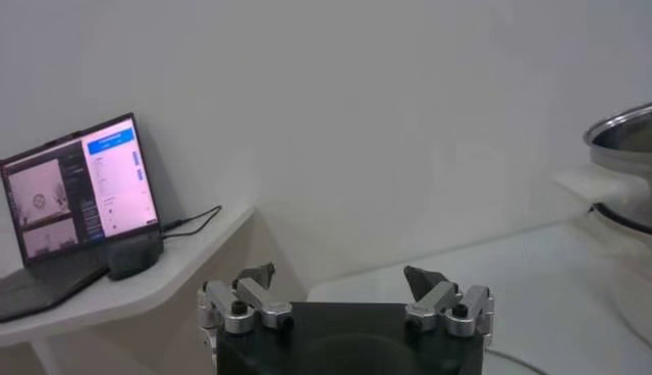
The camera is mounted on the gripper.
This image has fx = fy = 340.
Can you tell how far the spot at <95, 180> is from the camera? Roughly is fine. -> 27 inches
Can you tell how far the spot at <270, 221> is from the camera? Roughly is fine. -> 28 inches
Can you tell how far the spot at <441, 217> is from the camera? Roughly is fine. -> 26 inches
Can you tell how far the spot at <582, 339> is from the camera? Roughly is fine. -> 15 inches
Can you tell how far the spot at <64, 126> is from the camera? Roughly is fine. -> 28 inches
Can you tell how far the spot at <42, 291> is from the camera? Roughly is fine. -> 19 inches
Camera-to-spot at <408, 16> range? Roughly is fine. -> 23 inches
